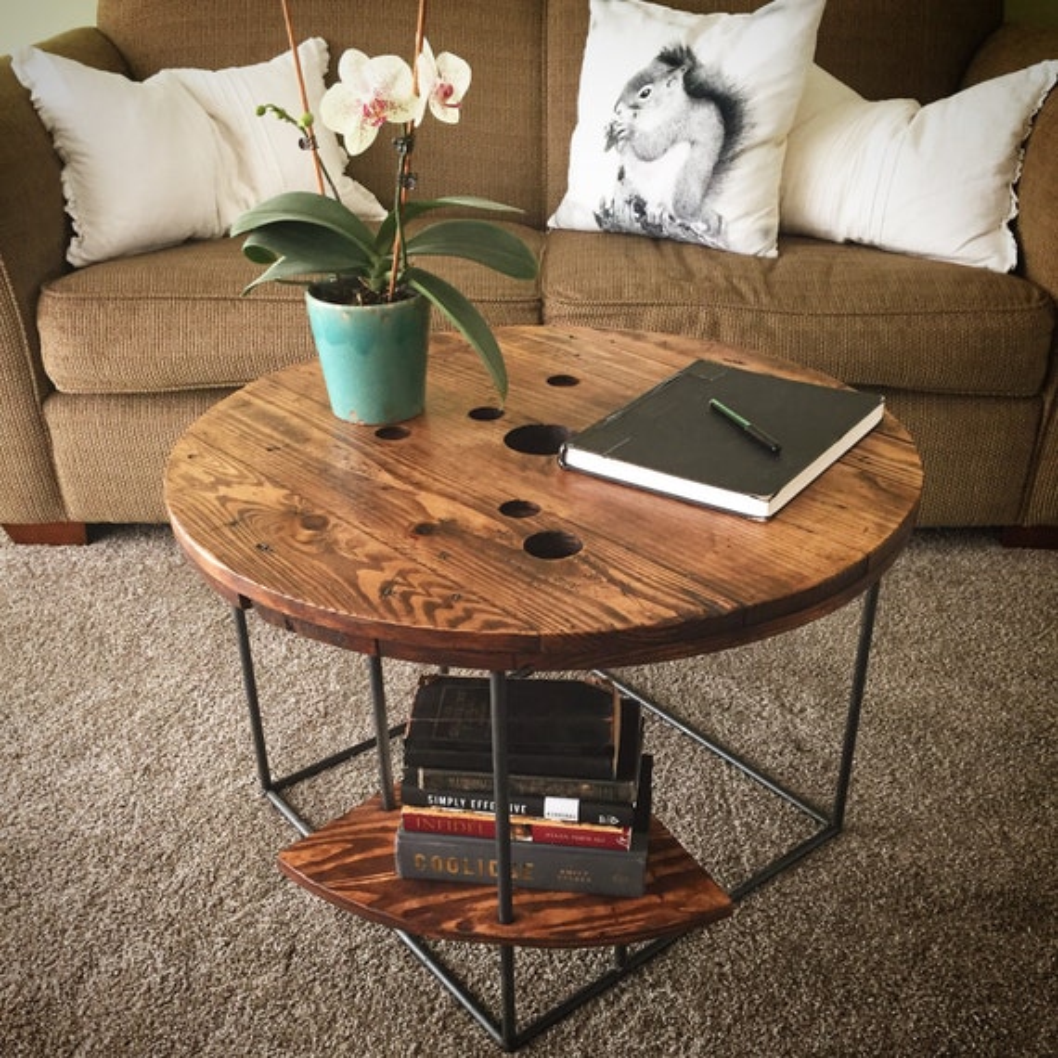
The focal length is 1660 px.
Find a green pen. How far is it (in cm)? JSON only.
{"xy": [747, 425], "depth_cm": 168.8}
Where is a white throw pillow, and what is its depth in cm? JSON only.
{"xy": [177, 147], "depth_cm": 258.1}
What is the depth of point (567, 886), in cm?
167.2
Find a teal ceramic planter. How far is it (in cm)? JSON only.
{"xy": [372, 355], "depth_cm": 172.8}
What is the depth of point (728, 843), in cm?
192.4
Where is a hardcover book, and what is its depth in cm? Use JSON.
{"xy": [726, 438], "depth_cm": 167.7}
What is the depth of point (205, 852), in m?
1.91
